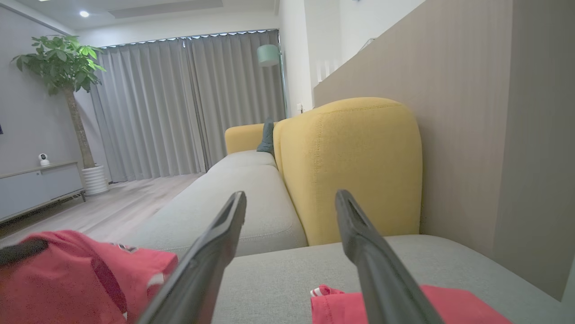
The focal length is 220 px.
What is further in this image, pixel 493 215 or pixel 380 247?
pixel 493 215

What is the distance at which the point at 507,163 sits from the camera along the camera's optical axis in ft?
1.283

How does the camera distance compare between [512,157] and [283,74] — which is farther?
[283,74]

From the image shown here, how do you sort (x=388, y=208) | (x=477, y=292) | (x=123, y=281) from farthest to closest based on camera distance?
(x=388, y=208) → (x=477, y=292) → (x=123, y=281)

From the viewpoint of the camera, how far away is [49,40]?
235.4cm

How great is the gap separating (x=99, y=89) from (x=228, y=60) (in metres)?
2.012

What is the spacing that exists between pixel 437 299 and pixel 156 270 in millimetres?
310

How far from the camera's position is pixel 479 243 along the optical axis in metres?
0.457

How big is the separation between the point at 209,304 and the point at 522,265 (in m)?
0.655

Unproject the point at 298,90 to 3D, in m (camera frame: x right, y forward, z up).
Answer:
(0.107, 2.398, 0.973)

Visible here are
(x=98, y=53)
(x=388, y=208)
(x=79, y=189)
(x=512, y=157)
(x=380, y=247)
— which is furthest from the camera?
(x=98, y=53)

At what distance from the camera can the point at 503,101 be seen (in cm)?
37.2

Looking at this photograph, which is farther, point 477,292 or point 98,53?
point 98,53

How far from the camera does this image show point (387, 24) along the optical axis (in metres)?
1.109

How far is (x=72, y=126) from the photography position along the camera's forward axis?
284.1 cm

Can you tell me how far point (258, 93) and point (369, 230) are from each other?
3.830 metres

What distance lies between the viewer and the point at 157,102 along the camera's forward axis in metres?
3.425

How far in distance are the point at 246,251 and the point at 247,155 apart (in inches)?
72.33

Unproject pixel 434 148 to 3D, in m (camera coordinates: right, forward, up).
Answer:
(0.368, 0.552, 0.080)

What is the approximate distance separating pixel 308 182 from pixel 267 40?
3617mm

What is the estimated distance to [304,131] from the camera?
2.020 ft

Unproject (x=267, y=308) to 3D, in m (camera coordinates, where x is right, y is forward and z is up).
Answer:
(-0.028, 0.303, -0.176)

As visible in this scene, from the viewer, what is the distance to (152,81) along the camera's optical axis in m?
3.350
